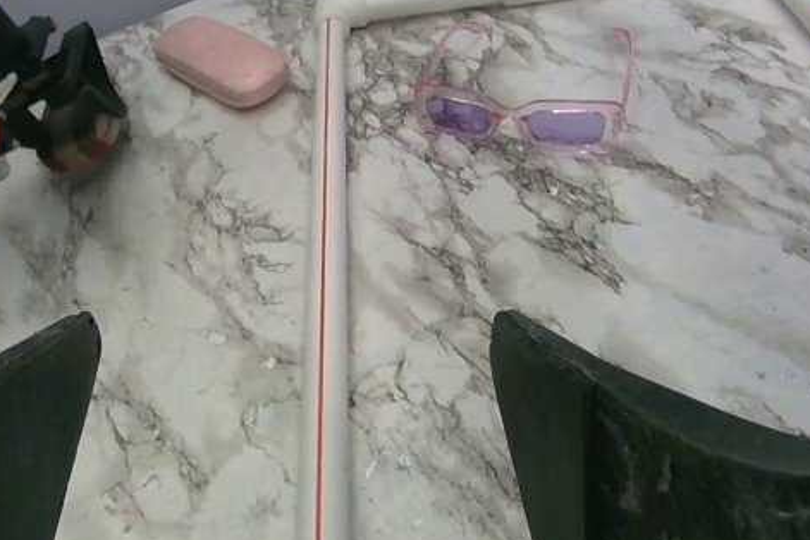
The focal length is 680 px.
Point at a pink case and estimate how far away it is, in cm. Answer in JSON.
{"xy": [214, 57], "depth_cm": 58.9}
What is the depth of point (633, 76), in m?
0.522
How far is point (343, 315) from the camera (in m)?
0.395
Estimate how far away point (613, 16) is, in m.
0.580
